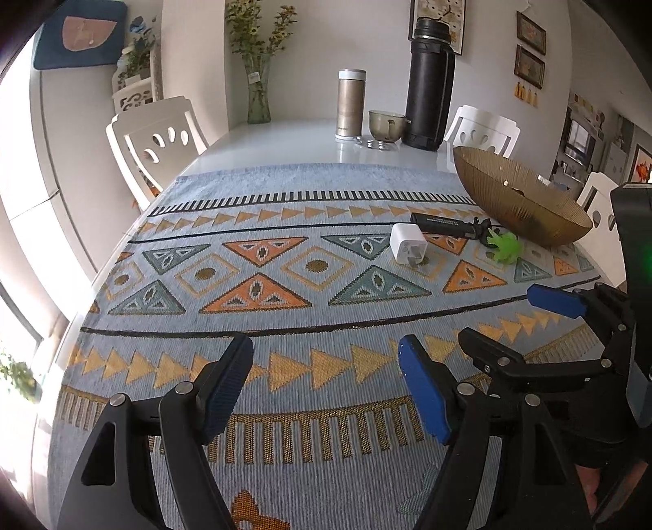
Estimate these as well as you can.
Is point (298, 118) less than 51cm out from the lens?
No
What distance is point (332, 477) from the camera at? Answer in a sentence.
I'd say 9.6cm.
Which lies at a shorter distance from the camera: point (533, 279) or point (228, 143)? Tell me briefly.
Should be point (533, 279).
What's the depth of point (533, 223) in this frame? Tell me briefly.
Around 21.5cm.
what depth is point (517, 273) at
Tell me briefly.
Depth: 21.7cm.
